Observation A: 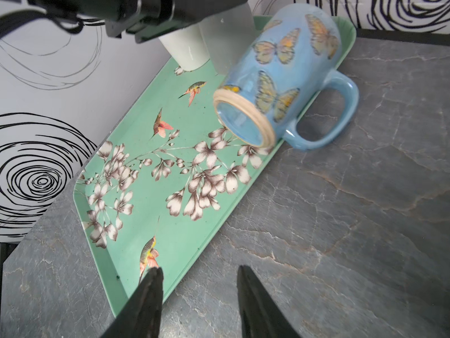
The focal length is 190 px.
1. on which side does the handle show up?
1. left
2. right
2
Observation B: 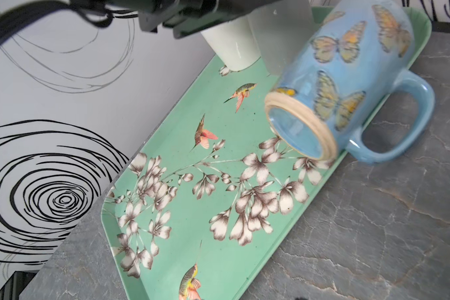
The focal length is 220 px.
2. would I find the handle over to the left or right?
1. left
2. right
2
